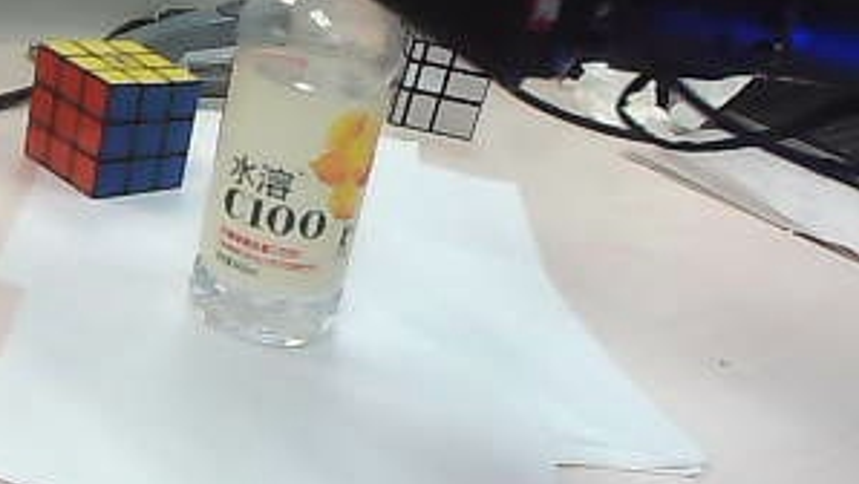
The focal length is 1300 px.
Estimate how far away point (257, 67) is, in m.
0.48
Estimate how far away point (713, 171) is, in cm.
91.6
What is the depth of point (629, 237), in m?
0.76
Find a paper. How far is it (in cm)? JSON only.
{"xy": [387, 456], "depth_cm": 47.7}
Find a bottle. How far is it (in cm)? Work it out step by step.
Position in the image: (318, 59)
Edges: (235, 63), (390, 94)
Apparent size = √((390 - 235)² + (94 - 63)²) = 158 px
True size ≈ 6.0 cm
Depth = focal length · true size / apparent size = 1300 · 6.0 / 158 = 49.4 cm
